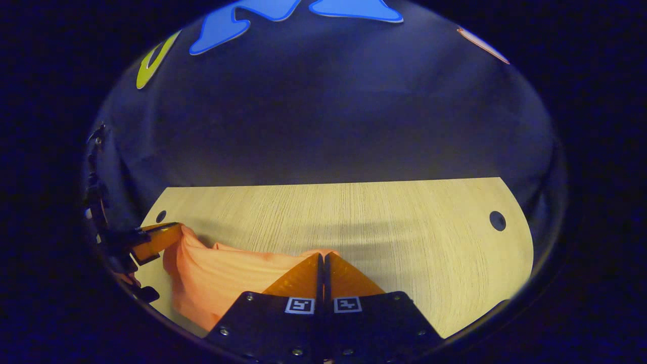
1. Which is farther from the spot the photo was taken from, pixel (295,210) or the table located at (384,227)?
pixel (295,210)
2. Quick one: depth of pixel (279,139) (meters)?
0.268 m
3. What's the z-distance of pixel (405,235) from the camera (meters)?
0.225 m
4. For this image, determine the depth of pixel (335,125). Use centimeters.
24.6 cm
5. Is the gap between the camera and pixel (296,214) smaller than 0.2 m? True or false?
false
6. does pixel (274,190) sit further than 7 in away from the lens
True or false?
true
